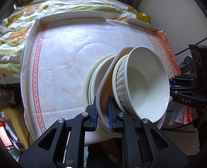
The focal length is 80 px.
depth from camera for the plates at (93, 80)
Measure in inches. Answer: 5.4
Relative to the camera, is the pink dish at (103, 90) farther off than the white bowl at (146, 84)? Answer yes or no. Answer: No
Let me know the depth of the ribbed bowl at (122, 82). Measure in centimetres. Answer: 8.2
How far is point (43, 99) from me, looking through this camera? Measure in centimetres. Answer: 13.9
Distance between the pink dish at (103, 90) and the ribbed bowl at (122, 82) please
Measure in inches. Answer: 1.2
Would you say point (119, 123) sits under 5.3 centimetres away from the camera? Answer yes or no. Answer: No
